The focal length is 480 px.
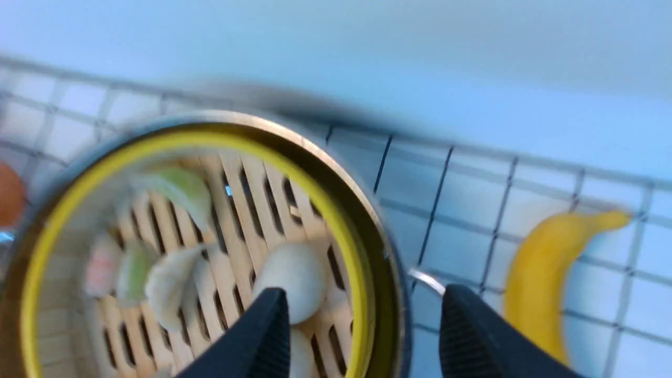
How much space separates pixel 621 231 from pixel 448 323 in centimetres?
26.1

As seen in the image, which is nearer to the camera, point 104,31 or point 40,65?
point 104,31

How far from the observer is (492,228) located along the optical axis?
1.087 ft

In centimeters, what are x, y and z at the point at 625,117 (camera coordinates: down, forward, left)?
(-4.5, 27.1, -15.8)

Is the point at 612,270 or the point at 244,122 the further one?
the point at 612,270

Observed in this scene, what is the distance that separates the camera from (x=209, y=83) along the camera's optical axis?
0.374 meters

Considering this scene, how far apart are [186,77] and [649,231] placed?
13.85 inches

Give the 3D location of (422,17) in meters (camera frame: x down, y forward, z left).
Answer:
(-0.085, 0.225, -0.036)

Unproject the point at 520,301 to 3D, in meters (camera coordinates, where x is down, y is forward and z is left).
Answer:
(0.065, 0.300, -0.110)

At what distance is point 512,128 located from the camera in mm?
325

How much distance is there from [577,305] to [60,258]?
330mm

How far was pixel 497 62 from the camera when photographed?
249 mm

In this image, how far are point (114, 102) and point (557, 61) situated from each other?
0.334 metres

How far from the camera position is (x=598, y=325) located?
12.36 inches

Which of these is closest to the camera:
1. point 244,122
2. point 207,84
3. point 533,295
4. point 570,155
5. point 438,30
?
point 438,30

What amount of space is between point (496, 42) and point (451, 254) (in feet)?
0.506

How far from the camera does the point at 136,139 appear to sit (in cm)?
28.3

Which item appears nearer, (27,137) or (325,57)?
(325,57)

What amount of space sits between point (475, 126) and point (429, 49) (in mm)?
99

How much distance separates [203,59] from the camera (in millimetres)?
336

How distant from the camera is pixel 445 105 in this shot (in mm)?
317

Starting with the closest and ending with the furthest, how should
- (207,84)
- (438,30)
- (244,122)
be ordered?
(438,30)
(244,122)
(207,84)

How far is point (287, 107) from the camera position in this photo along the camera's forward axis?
0.389 metres
